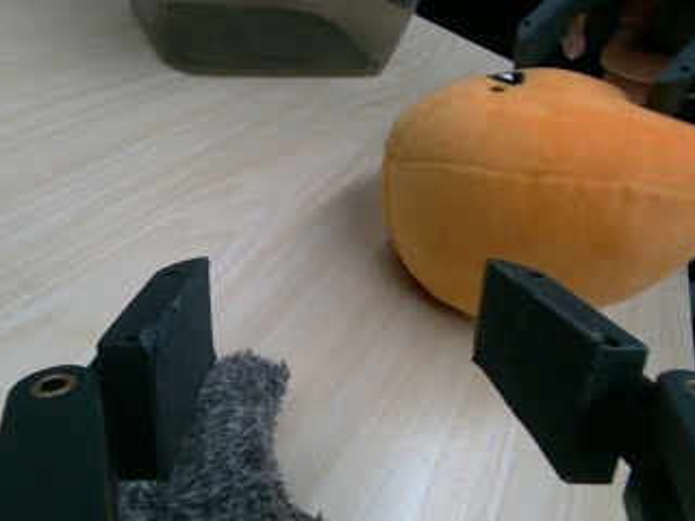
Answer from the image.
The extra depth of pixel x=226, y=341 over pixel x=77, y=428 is 133 mm.
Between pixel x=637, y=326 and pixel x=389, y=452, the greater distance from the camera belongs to pixel x=637, y=326.
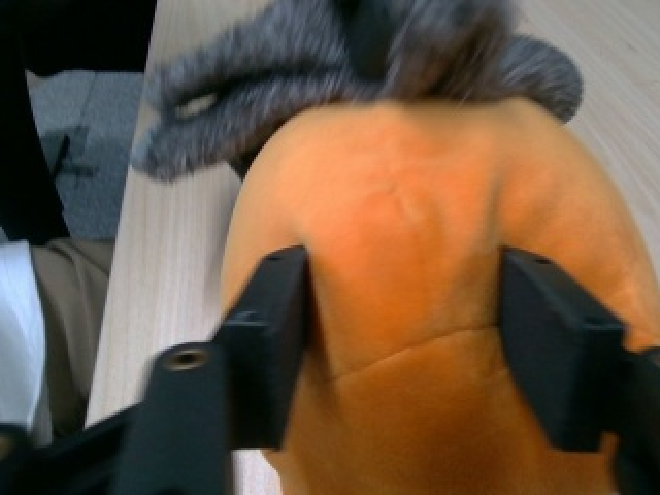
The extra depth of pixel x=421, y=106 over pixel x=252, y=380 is 46 mm.
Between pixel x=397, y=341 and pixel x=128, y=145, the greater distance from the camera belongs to pixel x=128, y=145.
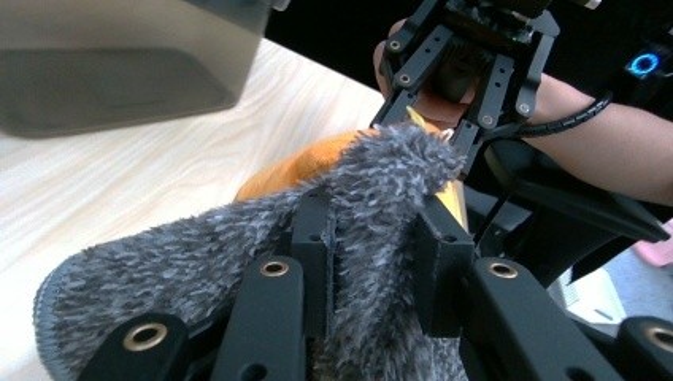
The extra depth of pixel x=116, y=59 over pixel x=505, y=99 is 47 mm.
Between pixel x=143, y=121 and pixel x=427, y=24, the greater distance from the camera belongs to pixel x=143, y=121.
